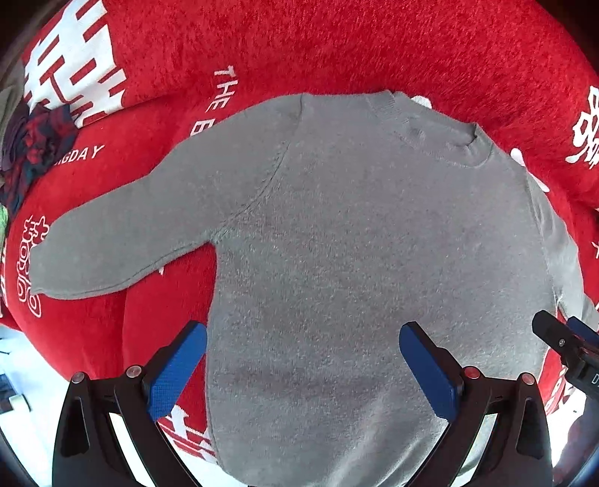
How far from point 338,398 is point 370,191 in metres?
0.160

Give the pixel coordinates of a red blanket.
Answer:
[337,45]

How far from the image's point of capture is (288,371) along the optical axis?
148 mm

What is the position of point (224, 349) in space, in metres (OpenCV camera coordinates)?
(-0.056, 0.069, 0.152)

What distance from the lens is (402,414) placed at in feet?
0.442

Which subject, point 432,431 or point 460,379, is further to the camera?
point 432,431

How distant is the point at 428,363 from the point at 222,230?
0.162 meters

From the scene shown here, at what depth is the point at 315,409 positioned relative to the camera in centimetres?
14.0

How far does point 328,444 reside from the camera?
0.134 m

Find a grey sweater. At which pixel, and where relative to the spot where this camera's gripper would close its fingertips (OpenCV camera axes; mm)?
(337, 244), offset (27, -42, 36)

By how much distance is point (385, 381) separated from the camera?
0.142 meters

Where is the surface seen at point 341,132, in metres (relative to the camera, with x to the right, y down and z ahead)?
(0.038, -0.114, 0.191)

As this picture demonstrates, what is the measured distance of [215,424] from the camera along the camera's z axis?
14.3 centimetres

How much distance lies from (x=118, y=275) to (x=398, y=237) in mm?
262

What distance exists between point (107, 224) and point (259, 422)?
0.248 metres

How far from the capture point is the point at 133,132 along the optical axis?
0.691 feet

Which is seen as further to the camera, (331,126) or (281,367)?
(331,126)

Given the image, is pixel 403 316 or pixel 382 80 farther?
pixel 382 80

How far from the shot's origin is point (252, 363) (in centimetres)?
15.0
